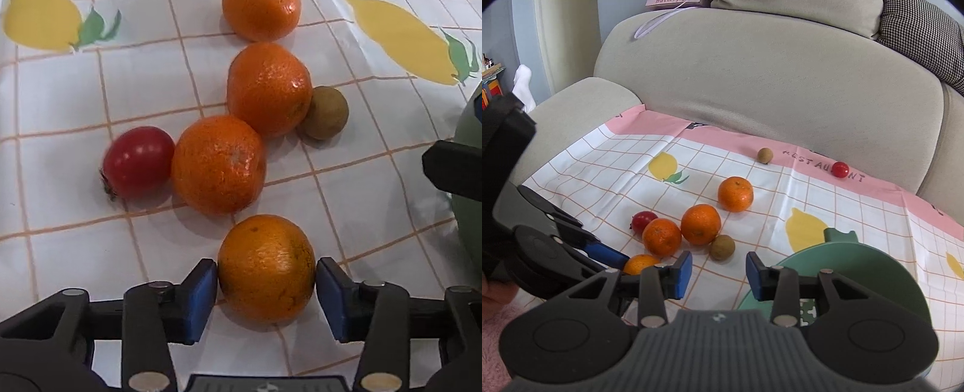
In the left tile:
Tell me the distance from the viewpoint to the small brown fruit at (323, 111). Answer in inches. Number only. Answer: 7.7
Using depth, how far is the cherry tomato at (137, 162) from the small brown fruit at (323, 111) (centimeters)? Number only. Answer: 9.6
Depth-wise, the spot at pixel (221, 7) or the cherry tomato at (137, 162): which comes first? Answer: cherry tomato at (137, 162)
